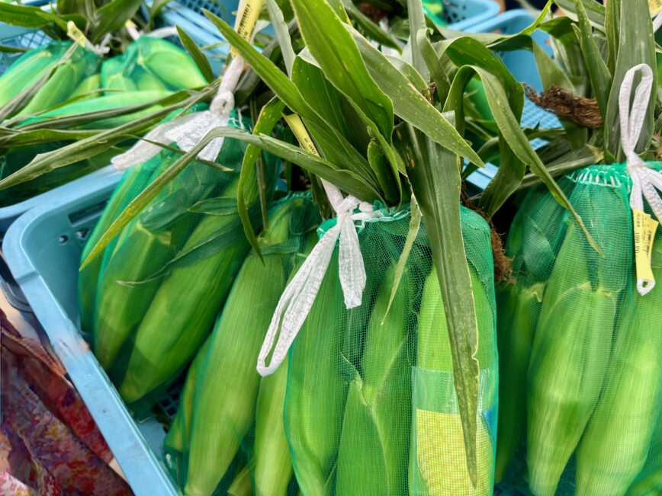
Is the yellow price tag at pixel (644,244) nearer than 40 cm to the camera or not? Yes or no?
No
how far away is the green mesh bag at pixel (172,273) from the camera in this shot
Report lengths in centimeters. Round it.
74 cm
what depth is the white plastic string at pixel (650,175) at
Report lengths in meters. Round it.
0.63 m
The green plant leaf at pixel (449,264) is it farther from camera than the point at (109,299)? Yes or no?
No
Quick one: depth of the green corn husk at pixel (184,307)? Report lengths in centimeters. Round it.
74 cm
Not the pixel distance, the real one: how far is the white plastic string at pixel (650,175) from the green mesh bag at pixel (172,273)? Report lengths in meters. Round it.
0.45 m
